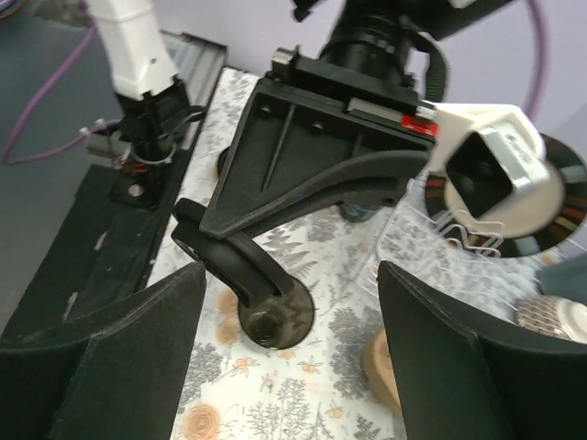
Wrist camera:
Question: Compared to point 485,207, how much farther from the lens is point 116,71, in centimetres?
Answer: 21.5 cm

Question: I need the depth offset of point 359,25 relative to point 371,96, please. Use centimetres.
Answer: 3.0 cm

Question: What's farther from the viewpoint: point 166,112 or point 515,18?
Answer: point 515,18

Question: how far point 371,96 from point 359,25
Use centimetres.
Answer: 6.2 cm

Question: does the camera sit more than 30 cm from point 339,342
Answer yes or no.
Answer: yes

